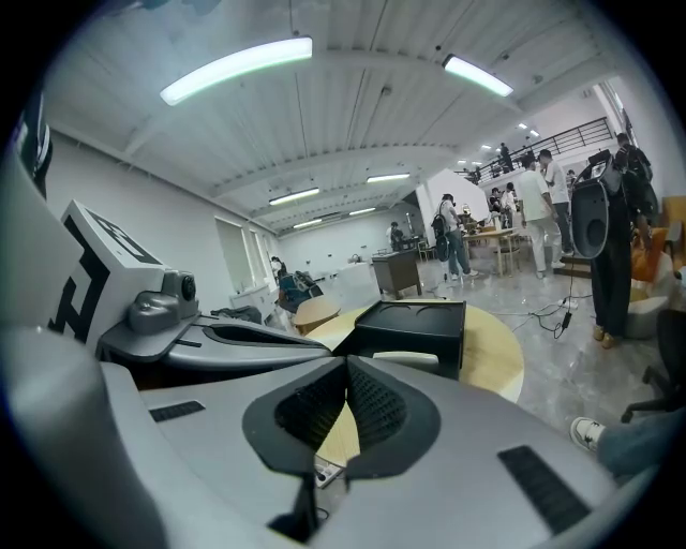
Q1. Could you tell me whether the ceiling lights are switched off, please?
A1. No, the ceiling lights are on.

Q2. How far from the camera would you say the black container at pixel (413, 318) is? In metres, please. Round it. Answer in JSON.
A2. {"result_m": 0.4}

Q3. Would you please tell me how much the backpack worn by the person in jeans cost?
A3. Can't tell from the photo.

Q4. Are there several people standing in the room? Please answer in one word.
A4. Yes

